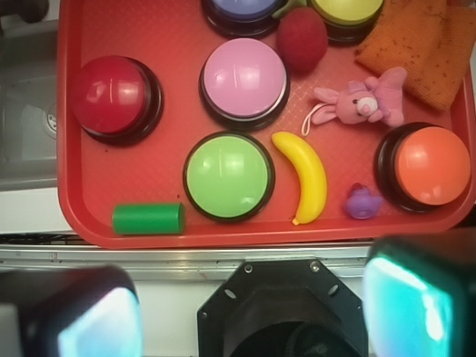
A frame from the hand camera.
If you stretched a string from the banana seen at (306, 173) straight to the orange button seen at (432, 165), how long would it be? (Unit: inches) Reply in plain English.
distance from the banana to the orange button seen at (432, 165) is roughly 4.5 inches

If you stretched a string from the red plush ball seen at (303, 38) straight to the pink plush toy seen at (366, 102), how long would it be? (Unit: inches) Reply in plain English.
distance from the red plush ball to the pink plush toy is roughly 3.1 inches

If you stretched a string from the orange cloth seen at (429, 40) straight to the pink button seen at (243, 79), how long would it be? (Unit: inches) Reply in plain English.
distance from the orange cloth to the pink button seen at (243, 79) is roughly 7.2 inches

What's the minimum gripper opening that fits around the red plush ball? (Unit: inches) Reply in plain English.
The red plush ball has a width of 1.9 inches.

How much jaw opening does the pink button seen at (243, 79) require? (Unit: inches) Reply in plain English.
The true width of the pink button seen at (243, 79) is 3.1 inches.

